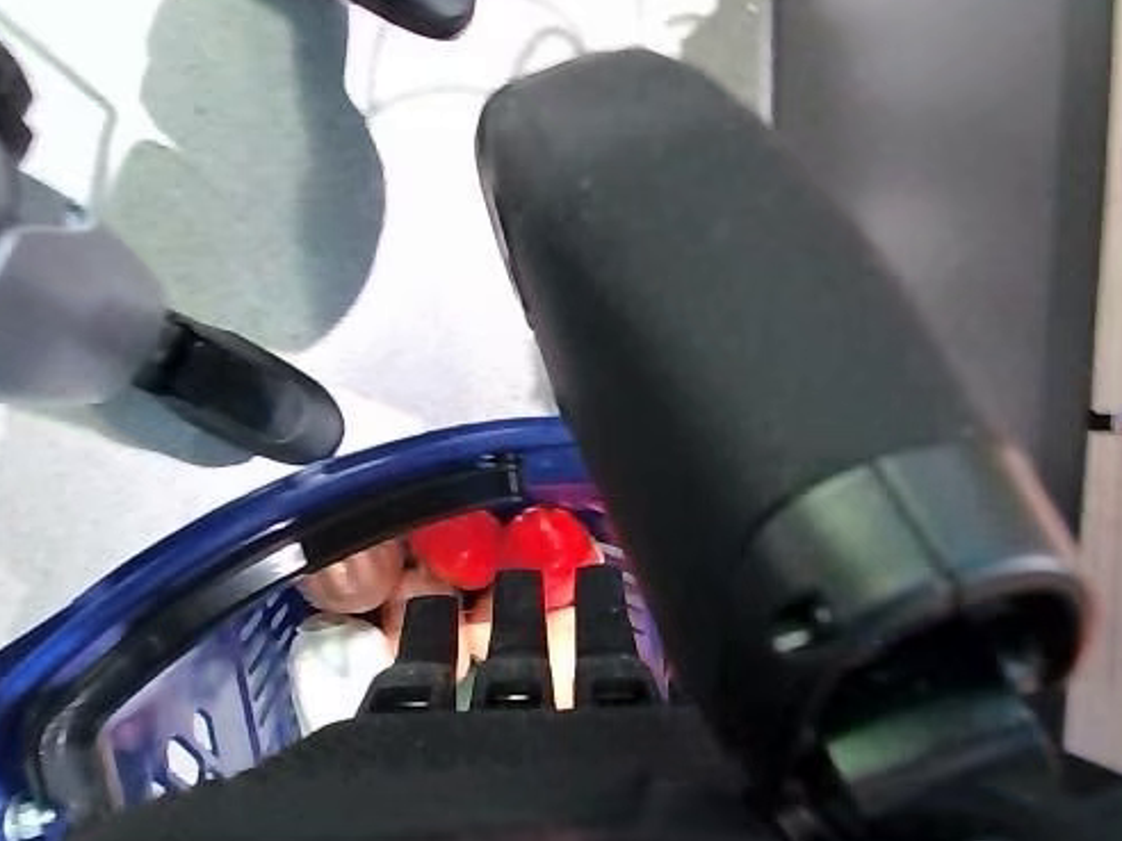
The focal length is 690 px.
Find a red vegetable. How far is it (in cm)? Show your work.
Position in the image: (454, 548)
Endpoints: (424, 565), (501, 542)
Apparent span = √((501 − 424)² + (565 − 542)²) = 80 px
Physical span ≈ 5.2 cm
Distance = focal length × physical span ÷ apparent span = 690 × 5.2 ÷ 80 = 44.9 cm
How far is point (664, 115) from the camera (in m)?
0.075
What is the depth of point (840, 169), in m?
0.444
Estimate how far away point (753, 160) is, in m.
0.071
